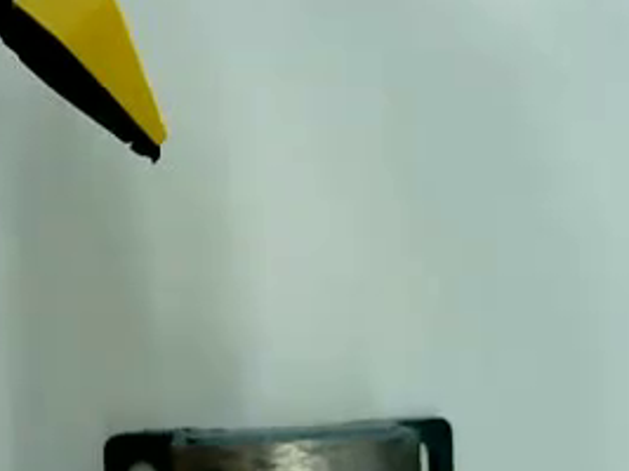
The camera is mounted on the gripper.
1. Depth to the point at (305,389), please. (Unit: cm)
19.1cm
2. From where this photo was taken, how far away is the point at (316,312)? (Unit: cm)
20.3cm
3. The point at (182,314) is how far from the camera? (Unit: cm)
19.2cm
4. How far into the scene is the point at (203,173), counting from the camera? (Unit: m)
0.216m
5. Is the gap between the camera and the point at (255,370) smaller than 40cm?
yes
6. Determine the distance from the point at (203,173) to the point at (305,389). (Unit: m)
0.102m
